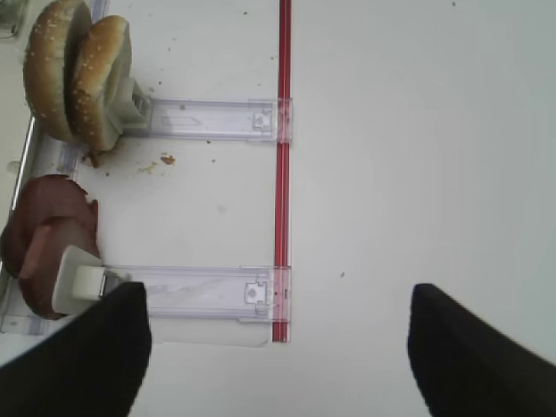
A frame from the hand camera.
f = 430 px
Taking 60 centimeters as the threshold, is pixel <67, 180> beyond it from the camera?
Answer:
no
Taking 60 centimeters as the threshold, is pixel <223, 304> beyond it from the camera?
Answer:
no
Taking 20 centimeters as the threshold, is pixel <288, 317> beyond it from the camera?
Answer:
yes
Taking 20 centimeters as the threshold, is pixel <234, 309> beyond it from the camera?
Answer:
yes
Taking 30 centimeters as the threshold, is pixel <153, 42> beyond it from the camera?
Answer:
yes
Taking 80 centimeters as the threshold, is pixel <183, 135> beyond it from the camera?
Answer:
no
